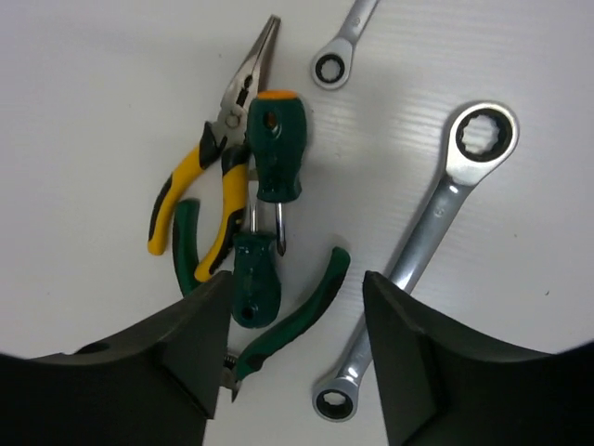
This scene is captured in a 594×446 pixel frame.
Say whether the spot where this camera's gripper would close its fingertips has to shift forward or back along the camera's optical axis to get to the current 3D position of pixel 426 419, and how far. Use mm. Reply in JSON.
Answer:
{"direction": "back", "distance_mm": 74}

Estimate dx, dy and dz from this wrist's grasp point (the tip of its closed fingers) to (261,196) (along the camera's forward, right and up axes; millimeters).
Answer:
(56, -21, 39)

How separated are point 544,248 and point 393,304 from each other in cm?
15.4

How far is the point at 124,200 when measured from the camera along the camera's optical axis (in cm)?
24.8

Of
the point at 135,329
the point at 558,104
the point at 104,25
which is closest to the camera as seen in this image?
the point at 135,329

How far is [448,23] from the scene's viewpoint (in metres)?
0.19

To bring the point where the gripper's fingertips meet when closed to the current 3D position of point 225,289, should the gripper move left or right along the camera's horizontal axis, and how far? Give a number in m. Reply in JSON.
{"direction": "left", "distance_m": 0.026}

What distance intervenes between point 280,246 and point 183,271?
0.07 meters

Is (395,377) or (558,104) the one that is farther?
(558,104)

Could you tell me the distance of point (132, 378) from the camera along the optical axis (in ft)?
0.20

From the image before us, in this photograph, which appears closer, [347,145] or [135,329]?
[135,329]

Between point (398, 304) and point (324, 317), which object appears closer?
point (398, 304)

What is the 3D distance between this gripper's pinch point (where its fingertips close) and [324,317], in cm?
10.4

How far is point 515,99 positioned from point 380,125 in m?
0.07

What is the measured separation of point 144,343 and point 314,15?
18.7 centimetres

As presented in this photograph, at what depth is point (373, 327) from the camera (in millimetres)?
127

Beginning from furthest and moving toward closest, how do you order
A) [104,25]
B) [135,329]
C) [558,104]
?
[104,25]
[558,104]
[135,329]

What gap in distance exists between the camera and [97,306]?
0.28 metres

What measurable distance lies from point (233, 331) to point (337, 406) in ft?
0.29

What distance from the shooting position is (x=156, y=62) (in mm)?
218

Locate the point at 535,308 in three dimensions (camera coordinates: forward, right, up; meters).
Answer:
(0.217, 0.139, -0.049)

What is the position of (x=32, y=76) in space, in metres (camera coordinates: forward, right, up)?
(0.235, -0.177, 0.098)

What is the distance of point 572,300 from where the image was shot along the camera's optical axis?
0.696 feet

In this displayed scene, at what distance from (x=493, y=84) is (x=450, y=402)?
0.18 m

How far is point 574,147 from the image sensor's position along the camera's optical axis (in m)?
0.19

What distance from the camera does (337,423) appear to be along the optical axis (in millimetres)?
265

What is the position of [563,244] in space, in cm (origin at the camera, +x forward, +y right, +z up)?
(20.4, 14.7, -1.0)
